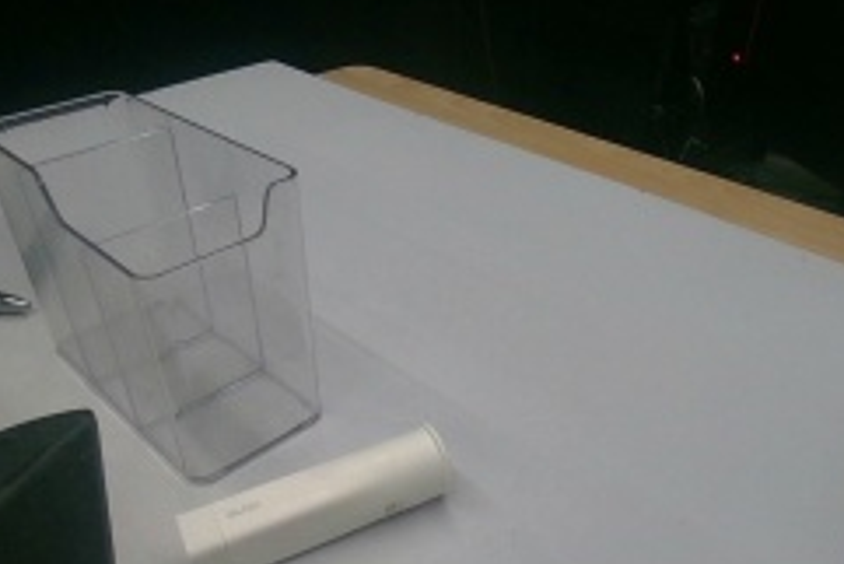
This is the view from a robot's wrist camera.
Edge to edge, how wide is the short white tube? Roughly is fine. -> 24 mm.
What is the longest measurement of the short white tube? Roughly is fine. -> 86 mm.
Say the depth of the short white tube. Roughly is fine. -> 240 mm.
